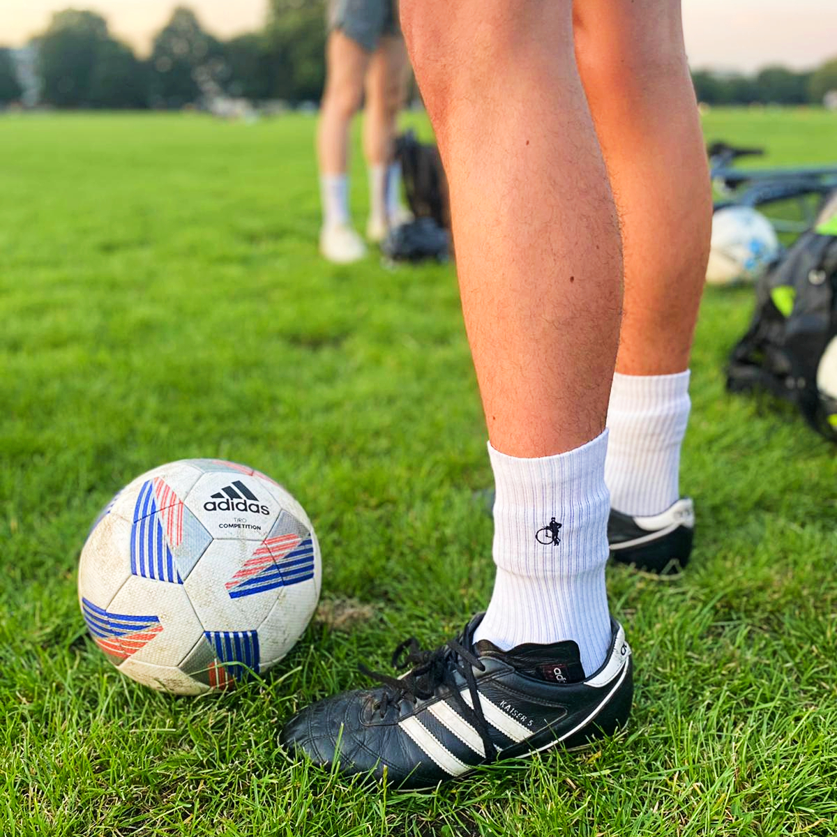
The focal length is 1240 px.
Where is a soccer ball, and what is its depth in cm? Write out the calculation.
Pixel: (199, 575)
Endpoints: (91, 632), (308, 519)
Span in the image = sqrt((308 - 91)^2 + (632 - 519)^2) = 245 px
Real span: about 21.6 cm
Distance = focal length * real span / span in the image = 1240 * 21.6 / 245 = 109.3 cm
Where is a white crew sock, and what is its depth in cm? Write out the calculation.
Pixel: (549, 568)
Endpoints: (548, 641), (555, 455)
Span in the image = sqrt((555 - 548)^2 + (641 - 455)^2) = 186 px
Real span: about 15.0 cm
Distance = focal length * real span / span in the image = 1240 * 15.0 / 186 = 100.0 cm
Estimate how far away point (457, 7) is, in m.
0.941
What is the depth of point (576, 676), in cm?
102.4
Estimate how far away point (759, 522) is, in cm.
139.2
